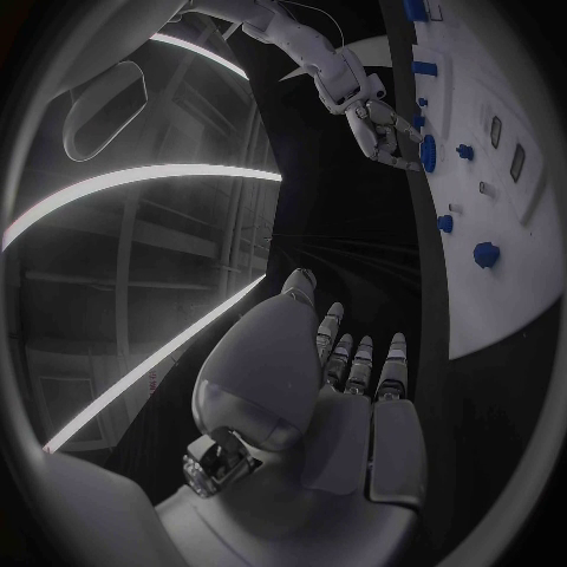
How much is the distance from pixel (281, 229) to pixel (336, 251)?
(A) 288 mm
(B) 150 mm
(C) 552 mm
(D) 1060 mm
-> (C)
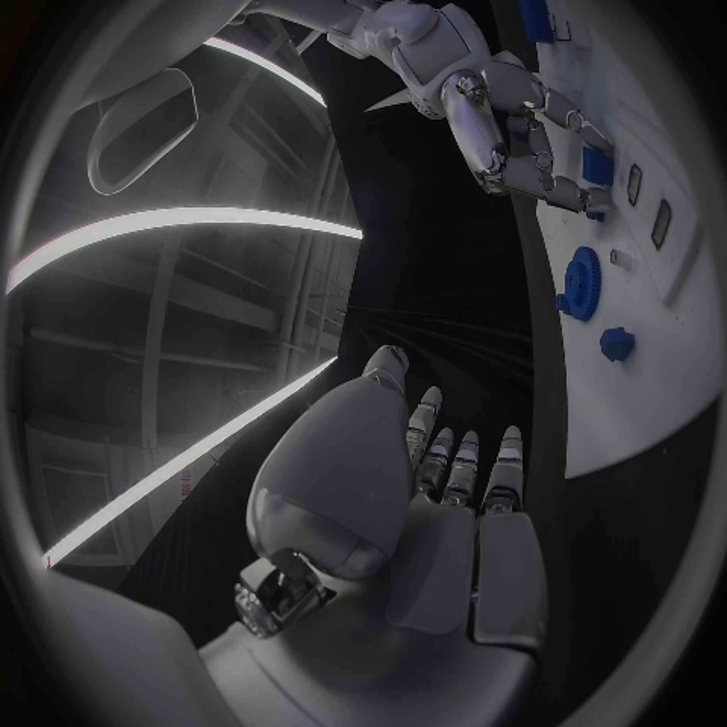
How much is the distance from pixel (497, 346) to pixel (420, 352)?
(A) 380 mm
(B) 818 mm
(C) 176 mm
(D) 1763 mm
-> (A)
